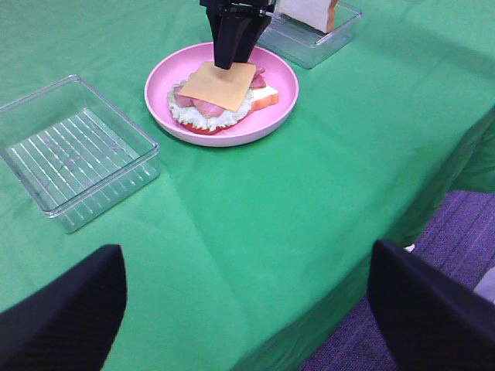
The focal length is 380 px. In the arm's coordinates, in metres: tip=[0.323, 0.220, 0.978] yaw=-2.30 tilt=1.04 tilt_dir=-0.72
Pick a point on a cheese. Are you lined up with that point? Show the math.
Cheese: pixel (215, 85)
Going straight down, the gripper lands: below the image
Gap right in the image ≈ -0.037 m
Gap up in the image ≈ 0.361 m
Image right, in the arm's axes = (cos(yaw), sin(yaw)) = (cos(-2.30), sin(-2.30)) = (-0.666, -0.746)
Image up, in the arm's axes = (-sin(yaw), cos(yaw)) = (0.746, -0.666)
Move = gap right × image right + gap up × image up = -0.037 × (-0.666, -0.746) + 0.361 × (0.746, -0.666) = (0.294, -0.213) m
Goal = tip + move = (0.323, 0.220) + (0.294, -0.213) = (0.617, 0.007) m
Distance to move = √(0.294² + (-0.213)²) = 0.363 m
Lined up (within 0.02 m)? 0.363 ≥ 0.02, so no
